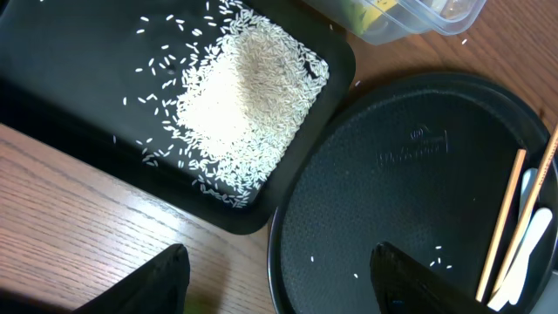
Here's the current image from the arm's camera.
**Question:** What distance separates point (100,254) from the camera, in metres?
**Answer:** Somewhere near 0.263 metres.

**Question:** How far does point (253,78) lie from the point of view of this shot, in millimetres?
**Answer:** It's 259 millimetres away.

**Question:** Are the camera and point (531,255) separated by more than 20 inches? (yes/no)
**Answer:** No

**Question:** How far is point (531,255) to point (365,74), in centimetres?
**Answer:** About 31.1 centimetres.

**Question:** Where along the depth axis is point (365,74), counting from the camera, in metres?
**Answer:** The depth is 0.284 metres.

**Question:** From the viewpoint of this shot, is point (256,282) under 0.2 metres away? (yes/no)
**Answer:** No

